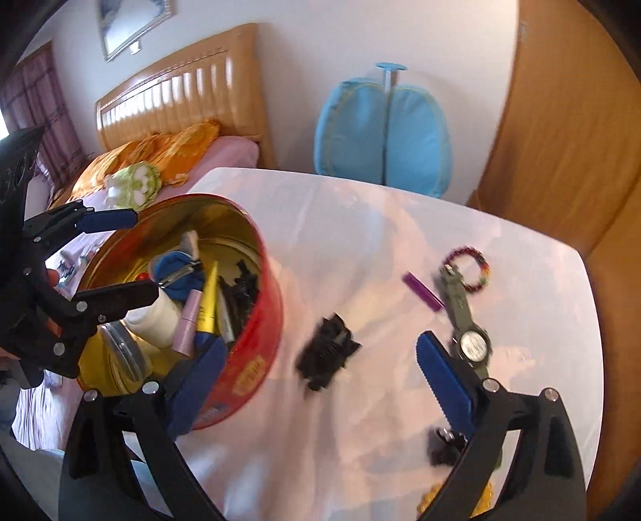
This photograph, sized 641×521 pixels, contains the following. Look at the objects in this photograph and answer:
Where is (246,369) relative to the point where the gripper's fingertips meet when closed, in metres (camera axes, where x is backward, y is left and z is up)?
(-0.041, 0.060, -0.042)

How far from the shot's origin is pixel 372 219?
1.104 feet

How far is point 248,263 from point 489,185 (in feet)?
3.442

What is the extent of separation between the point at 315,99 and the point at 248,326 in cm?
110.6

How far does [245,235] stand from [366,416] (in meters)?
0.239

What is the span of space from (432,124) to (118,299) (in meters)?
0.772

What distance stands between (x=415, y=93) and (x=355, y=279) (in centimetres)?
62.5

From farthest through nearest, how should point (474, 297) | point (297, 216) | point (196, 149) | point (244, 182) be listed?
point (196, 149), point (244, 182), point (297, 216), point (474, 297)

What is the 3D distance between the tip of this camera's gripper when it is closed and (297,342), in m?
0.119

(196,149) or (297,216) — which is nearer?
(297,216)

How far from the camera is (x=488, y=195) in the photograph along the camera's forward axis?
0.856 meters

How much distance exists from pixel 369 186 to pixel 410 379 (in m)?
0.297

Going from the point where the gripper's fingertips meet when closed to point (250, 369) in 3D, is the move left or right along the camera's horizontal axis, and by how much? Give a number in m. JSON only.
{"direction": "left", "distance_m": 0.059}

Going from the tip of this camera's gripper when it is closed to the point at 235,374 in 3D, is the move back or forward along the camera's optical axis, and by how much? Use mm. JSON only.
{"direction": "forward", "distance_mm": 27}

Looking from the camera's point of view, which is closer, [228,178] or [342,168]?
[228,178]

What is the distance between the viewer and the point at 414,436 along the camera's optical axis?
0.573 feet

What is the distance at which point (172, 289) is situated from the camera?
0.245m

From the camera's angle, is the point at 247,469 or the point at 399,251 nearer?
the point at 247,469

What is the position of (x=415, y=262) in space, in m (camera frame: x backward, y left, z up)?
(-0.289, -0.114, 0.006)

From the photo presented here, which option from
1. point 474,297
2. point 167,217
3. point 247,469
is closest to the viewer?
point 247,469

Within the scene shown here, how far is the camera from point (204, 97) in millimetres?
907

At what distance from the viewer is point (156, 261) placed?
10.78 inches

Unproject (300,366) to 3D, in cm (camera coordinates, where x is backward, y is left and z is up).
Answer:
(-21.1, 2.1, -9.1)

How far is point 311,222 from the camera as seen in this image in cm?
33.8

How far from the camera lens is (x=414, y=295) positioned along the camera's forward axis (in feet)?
0.863

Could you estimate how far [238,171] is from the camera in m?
0.438

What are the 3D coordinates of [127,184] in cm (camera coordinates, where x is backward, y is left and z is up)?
(-70.6, 78.0, 32.8)
